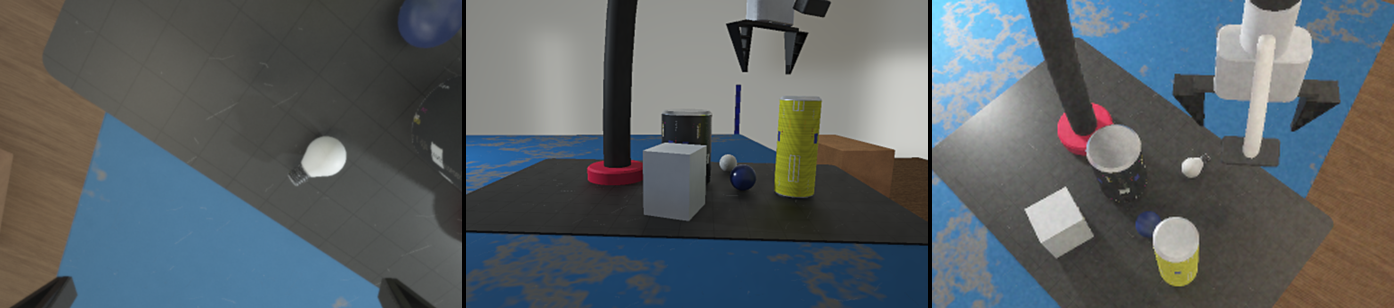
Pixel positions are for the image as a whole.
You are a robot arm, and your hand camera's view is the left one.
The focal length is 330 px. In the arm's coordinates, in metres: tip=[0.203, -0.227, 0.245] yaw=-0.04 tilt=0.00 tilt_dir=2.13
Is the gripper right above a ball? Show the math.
Ball: pixel (433, 14)
Where the gripper would land: (239, 128)
Gap right in the image ~ 0.113 m
Gap up in the image ~ 0.080 m
Image right, in the arm's axes = (cos(yaw), sin(yaw)) = (cos(-0.04), sin(-0.04)) = (0.999, -0.040)
Image up, in the arm's axes = (-sin(yaw), cos(yaw)) = (0.040, 0.999)
Move = gap right * image right + gap up * image up = 0.113 * (0.999, -0.040) + 0.080 * (0.040, 0.999) = (0.116, 0.075) m
Goal = tip + move = (0.203, -0.227) + (0.116, 0.075) = (0.319, -0.152) m
Length of the move = sqrt(0.116**2 + 0.075**2) = 0.138 m
Lined up (within 0.02 m)? 0.138 >= 0.02, so no
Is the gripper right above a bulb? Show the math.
Bulb: pixel (319, 160)
Where the gripper would land: (239, 128)
Gap right in the image ~ 0.060 m
Gap up in the image ~ -0.016 m
Image right, in the arm's axes = (cos(yaw), sin(yaw)) = (cos(-0.04), sin(-0.04)) = (0.999, -0.040)
Image up, in the arm's axes = (-sin(yaw), cos(yaw)) = (0.040, 0.999)
Move = gap right * image right + gap up * image up = 0.060 * (0.999, -0.040) + (-0.016) * (0.040, 0.999) = (0.059, -0.018) m
Goal = tip + move = (0.203, -0.227) + (0.059, -0.018) = (0.262, -0.245) m
Length of the move = sqrt(0.059**2 + (-0.018)**2) = 0.062 m
Lined up (within 0.02 m)? 0.062 >= 0.02, so no
